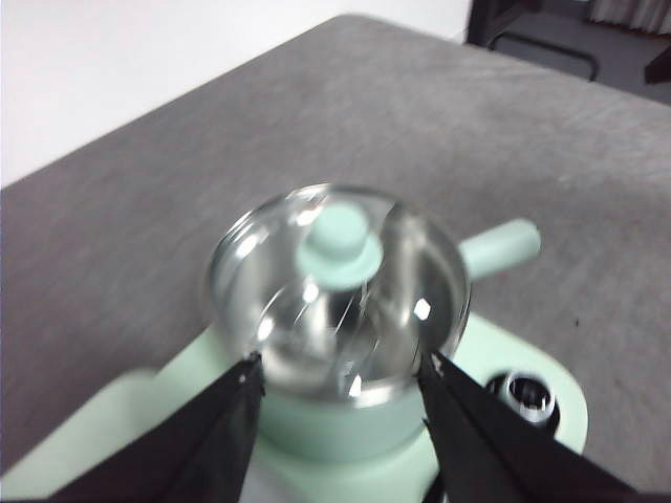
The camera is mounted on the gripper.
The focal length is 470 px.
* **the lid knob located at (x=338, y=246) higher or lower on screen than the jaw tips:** Higher
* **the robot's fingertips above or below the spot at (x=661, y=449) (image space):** Above
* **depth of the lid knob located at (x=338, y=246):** 261 mm
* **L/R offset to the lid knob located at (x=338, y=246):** Left 4 mm
